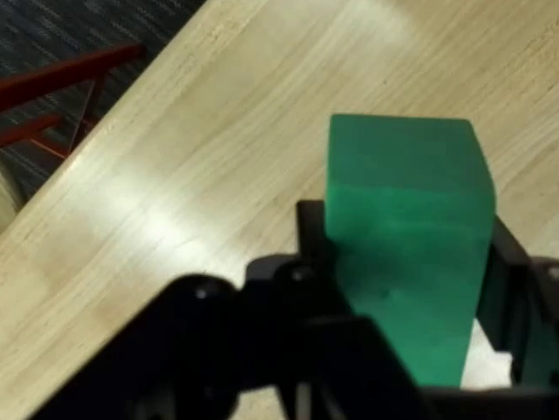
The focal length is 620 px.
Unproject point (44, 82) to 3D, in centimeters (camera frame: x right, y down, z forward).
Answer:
(-39.2, -21.4, 103.4)

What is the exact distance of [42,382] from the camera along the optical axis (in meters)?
0.447

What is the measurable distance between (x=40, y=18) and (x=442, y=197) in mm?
1487

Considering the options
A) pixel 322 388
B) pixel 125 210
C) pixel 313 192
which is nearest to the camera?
pixel 322 388

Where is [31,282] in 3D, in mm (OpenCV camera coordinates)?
(-165, 48, 421)

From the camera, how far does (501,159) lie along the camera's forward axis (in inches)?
12.84

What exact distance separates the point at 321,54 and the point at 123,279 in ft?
0.627

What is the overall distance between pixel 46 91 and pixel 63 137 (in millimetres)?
457

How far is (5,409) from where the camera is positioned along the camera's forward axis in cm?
46.3

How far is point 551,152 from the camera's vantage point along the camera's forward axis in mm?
319

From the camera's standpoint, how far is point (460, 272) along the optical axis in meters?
0.147

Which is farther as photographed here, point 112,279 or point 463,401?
point 112,279

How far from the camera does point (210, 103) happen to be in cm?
35.3

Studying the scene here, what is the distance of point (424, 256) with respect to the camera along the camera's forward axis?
0.146 metres

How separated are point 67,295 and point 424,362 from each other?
31.3 cm

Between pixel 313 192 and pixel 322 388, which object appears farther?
pixel 313 192

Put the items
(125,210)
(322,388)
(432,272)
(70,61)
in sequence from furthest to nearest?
(70,61) → (125,210) → (432,272) → (322,388)

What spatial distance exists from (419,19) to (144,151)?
6.88 inches

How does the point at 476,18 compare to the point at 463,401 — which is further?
the point at 476,18

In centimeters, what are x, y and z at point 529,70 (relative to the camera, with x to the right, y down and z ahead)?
(12.6, -7.0, 30.9)

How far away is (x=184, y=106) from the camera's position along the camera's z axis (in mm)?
357

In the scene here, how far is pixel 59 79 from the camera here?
3.552 feet

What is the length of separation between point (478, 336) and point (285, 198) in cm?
13.6
